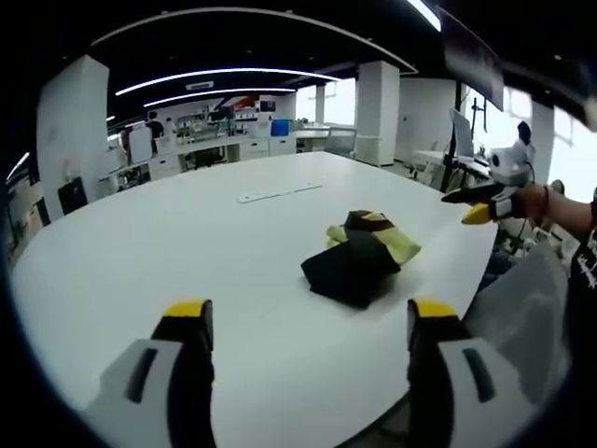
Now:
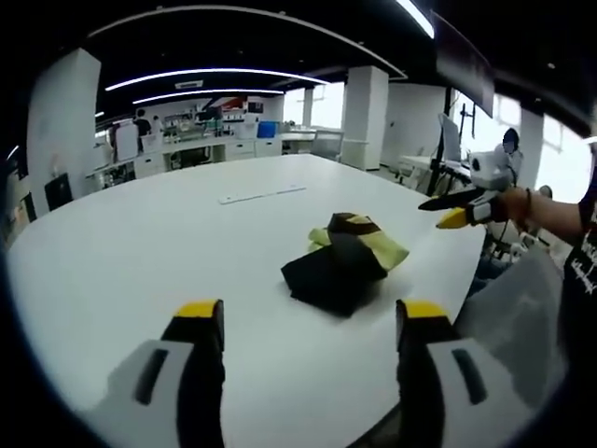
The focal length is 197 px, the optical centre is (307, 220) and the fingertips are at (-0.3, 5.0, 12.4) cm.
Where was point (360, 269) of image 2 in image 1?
[375, 264]
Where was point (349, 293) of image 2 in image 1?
[364, 287]
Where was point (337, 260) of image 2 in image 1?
[353, 256]
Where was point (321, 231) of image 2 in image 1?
[338, 228]
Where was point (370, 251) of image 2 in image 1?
[385, 247]
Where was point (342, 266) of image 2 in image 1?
[358, 261]
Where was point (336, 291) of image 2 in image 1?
[352, 285]
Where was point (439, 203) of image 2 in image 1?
[462, 196]
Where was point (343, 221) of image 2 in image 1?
[359, 218]
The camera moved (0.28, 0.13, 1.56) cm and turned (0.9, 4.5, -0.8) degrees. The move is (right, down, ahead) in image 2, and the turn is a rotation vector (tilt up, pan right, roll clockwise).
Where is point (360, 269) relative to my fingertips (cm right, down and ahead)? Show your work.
Same point in image 1: (375, 264)
Lens distortion: small
Without the rotation = (375, 264) rotated by (-0.9, -4.5, 0.8) degrees = (358, 267)
Parallax in x = 358 - 360 = -2 px, too small to triangulate
Depth: about 24.5 cm
Right of the camera: about 6.9 cm
Down from the camera: about 6.4 cm
Offset = (right, down, depth) - fingertips = (6.9, 6.4, 24.5) - (-0.3, 5.0, 12.4) = (7.2, 1.4, 12.1) cm
Would the fingertips close on that exact spot? no
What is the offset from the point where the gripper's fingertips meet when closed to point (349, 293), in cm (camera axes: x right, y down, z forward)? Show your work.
Same point in image 1: (364, 287)
Lens distortion: small
Without the rotation = (364, 287) rotated by (-0.9, -4.5, 0.8) degrees = (347, 290)
Parallax in y = 290 - 293 = -3 px, too small to triangulate
Depth: about 24.7 cm
Right of the camera: about 5.6 cm
Down from the camera: about 9.8 cm
Offset = (right, down, depth) - fingertips = (5.6, 9.8, 24.7) - (-0.3, 5.0, 12.4) = (5.9, 4.8, 12.3) cm
Would the fingertips close on that exact spot? no
